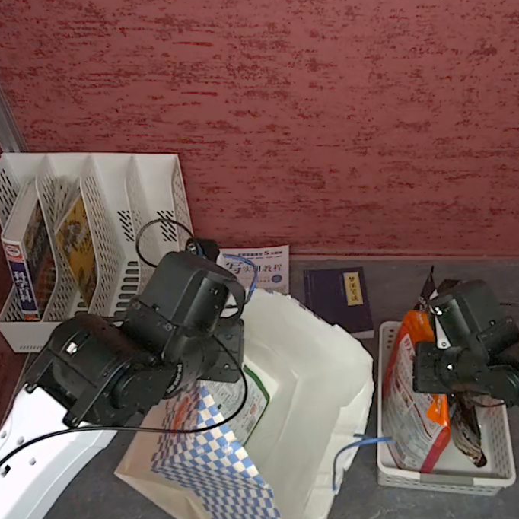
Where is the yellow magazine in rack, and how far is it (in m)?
(74, 233), 1.000 m
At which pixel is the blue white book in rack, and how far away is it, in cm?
(24, 286), 98.9 cm
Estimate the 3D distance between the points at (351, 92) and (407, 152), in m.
0.169
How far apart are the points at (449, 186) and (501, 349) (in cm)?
62.5
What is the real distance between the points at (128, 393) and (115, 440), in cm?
5.3
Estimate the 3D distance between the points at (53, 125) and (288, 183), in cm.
44.9
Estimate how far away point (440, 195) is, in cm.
113.9
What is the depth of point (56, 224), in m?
0.959
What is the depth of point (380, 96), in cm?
96.6
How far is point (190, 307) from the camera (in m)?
0.461
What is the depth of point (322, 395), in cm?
89.9
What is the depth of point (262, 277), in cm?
117.6
